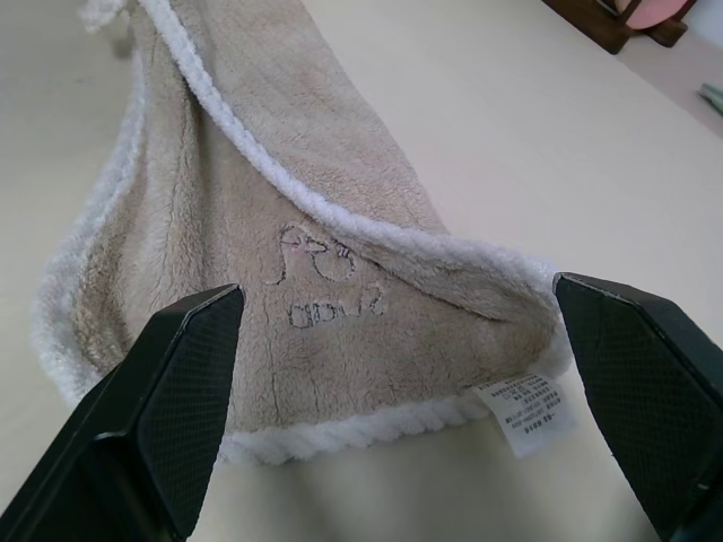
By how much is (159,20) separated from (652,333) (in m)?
0.209

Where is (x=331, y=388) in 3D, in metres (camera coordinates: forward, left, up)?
(0.134, 0.007, -0.036)

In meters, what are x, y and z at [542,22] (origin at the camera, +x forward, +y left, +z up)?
(0.394, -0.167, 0.223)

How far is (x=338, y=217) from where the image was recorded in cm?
16.4

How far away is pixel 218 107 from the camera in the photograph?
177 mm

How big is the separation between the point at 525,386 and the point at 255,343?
8.8cm

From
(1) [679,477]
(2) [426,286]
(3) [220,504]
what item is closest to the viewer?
(1) [679,477]

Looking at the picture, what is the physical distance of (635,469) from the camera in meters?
0.074

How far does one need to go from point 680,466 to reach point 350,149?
0.168m

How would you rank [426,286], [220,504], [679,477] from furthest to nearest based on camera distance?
[426,286]
[220,504]
[679,477]

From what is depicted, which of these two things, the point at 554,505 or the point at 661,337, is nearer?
the point at 661,337

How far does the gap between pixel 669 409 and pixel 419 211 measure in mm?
131

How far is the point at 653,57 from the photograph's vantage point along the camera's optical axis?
416 millimetres

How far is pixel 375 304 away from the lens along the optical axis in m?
0.156

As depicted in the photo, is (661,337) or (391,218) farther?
(391,218)

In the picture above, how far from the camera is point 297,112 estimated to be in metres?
0.207

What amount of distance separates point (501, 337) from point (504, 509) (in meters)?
0.053

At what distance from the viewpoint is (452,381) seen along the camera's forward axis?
14.4 cm

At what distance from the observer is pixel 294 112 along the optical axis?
20.6cm

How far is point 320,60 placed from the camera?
9.58 inches

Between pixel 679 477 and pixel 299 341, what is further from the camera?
pixel 299 341

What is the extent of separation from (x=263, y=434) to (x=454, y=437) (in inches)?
2.26

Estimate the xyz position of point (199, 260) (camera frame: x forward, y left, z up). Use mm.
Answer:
(146, 51, 4)
